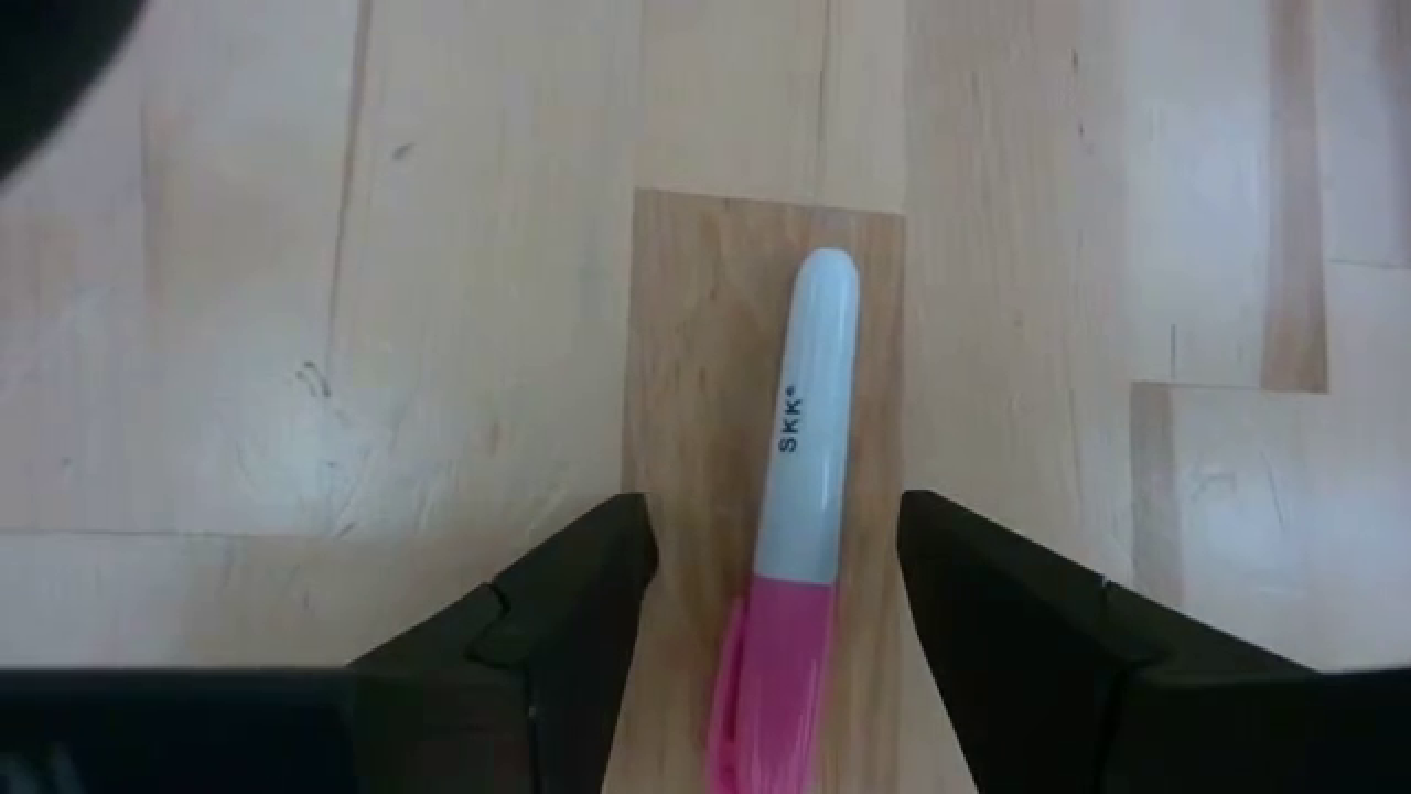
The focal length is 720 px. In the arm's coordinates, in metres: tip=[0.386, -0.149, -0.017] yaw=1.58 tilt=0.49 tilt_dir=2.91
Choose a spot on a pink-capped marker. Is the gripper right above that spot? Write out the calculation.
Pink-capped marker: at (772, 673)
Spot straight below the gripper: (776, 528)
Offset right in the image ≈ -0.004 m
Offset up in the image ≈ -0.019 m
Image right, in the arm's axes = (cos(yaw), sin(yaw)) = (cos(1.58), sin(1.58)) = (-0.009, 1.000)
Image up, in the arm's axes = (-sin(yaw), cos(yaw)) = (-1.000, -0.009)
Move = offset right × image right + offset up × image up = -0.004 × (-0.009, 1.000) + (-0.019) × (-1.000, -0.009) = (0.019, -0.004) m
Goal = tip + move = (0.386, -0.149) + (0.019, -0.004) = (0.405, -0.153) m
Distance to move = √(0.019² + (-0.004)²) = 0.019 m
Lined up (within 0.02 m)? 0.019 < 0.02, so yes
